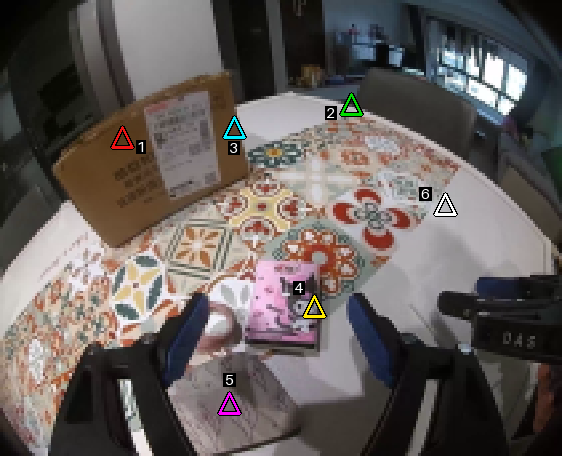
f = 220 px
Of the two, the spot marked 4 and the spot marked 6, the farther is the spot marked 6.
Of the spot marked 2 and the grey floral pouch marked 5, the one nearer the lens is the grey floral pouch marked 5.
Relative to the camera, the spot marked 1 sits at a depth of 162mm.
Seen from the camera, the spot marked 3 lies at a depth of 235mm.
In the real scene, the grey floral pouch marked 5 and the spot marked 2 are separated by 3031mm, point to point.
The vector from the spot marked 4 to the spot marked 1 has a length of 244mm.
